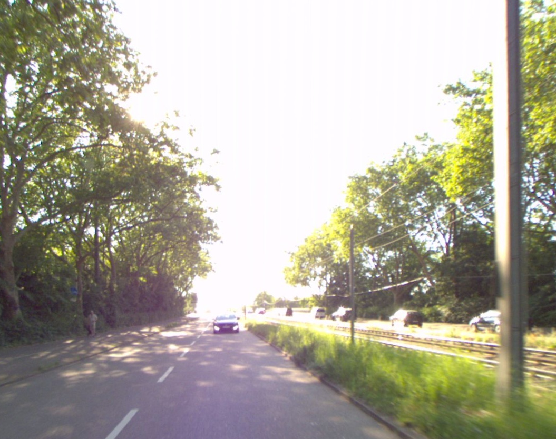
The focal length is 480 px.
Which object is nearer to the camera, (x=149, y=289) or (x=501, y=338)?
(x=501, y=338)

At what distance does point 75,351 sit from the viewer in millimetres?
19020

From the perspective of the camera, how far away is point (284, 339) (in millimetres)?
18546

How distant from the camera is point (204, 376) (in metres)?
11.5

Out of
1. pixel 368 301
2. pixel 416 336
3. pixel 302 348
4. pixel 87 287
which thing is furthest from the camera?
pixel 368 301

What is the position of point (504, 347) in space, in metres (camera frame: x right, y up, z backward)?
(2.47, -1.44, -5.41)

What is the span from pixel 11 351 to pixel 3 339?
1.41 m

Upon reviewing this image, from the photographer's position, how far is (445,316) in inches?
1845

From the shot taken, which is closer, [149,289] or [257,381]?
[257,381]

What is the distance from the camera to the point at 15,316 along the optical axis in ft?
68.8

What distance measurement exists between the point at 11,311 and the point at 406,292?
53819mm

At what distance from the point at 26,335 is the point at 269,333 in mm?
11830

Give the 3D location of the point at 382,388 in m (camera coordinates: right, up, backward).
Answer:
(1.54, -2.50, -6.93)

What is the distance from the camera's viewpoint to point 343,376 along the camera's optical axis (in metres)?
8.86

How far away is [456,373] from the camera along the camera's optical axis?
7123 millimetres

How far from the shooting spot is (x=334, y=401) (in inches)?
323

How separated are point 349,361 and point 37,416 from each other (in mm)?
6266

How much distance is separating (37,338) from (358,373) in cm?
1899

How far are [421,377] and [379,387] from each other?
0.68 metres

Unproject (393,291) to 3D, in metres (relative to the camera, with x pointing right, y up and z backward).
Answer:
(14.36, -9.50, -62.28)

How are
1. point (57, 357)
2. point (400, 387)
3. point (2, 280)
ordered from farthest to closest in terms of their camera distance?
point (2, 280) > point (57, 357) > point (400, 387)

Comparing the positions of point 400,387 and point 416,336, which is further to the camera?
point 416,336

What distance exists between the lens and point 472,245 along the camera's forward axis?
1722 inches
